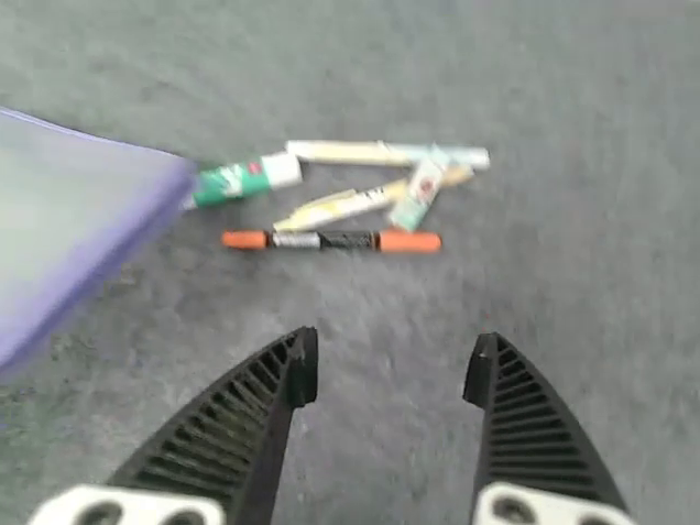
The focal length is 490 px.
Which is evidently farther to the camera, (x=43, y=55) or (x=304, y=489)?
(x=43, y=55)

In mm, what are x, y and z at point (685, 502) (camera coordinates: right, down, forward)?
(217, 156, 315)

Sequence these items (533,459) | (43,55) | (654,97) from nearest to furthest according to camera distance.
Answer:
(533,459) < (43,55) < (654,97)

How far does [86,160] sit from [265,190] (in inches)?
4.24

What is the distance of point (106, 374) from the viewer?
0.293m

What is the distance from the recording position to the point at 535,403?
3.97 inches

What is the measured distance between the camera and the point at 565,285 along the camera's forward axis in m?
0.339

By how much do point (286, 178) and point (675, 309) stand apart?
28.5 centimetres

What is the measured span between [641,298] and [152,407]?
32.7cm

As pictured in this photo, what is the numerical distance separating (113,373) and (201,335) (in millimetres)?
53

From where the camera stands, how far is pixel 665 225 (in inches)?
14.17

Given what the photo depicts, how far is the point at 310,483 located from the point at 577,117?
31.9 centimetres

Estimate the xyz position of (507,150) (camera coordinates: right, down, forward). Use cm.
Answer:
(11.5, -8.2, 36.0)

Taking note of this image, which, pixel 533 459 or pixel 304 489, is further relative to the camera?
pixel 304 489

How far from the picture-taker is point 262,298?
12.32 inches

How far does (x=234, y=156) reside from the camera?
33.4 cm

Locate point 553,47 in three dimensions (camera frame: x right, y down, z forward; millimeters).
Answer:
(159, -168, 387)

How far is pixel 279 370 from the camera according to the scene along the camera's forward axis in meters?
0.115

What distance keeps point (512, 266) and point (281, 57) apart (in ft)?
0.719

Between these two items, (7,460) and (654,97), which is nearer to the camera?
(7,460)

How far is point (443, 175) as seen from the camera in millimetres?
327

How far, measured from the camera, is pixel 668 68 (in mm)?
396

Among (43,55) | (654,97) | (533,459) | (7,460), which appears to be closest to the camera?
(533,459)
